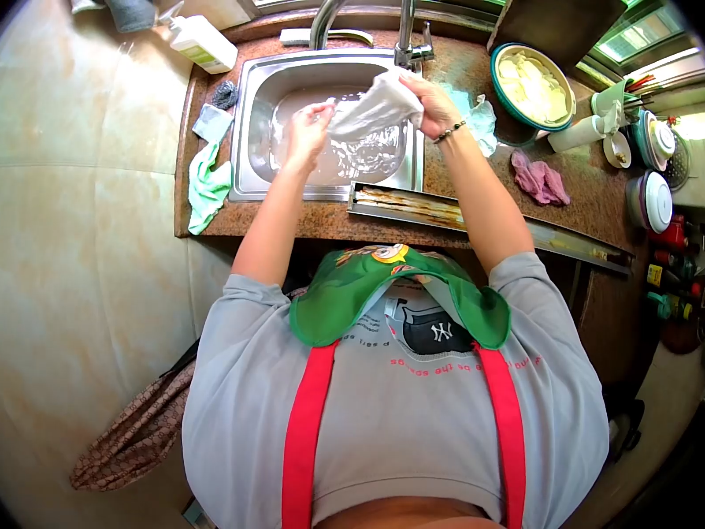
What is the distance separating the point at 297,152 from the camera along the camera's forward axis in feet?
1.215

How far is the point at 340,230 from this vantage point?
0.579m

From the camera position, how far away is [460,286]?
0.287m

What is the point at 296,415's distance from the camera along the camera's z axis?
166 millimetres

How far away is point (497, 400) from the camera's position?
156 millimetres

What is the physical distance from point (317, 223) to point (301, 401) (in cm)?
45.1

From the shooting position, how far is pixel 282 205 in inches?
14.62

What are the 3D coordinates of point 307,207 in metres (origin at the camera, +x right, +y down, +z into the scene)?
(-0.099, -0.124, 0.578)

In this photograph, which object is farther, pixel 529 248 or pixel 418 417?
pixel 529 248

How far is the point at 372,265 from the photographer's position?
43.1cm

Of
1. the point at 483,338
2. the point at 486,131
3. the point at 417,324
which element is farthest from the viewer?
the point at 486,131

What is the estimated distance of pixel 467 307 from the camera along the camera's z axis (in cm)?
26.0

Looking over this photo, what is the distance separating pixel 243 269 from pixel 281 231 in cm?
7.8

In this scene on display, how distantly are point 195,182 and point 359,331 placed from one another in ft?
1.868

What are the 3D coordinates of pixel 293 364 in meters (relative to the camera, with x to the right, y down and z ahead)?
(-0.051, 0.088, 0.221)

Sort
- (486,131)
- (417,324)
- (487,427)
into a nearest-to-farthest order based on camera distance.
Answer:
(487,427), (417,324), (486,131)

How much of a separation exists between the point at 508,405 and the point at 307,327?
0.196m

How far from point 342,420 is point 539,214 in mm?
620

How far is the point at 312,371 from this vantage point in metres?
0.203

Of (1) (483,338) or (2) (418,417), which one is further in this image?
(1) (483,338)

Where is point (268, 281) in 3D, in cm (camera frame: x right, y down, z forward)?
(-11.9, 2.4, 37.0)

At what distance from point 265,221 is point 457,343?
0.294 meters

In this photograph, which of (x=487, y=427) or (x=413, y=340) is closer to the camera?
(x=487, y=427)
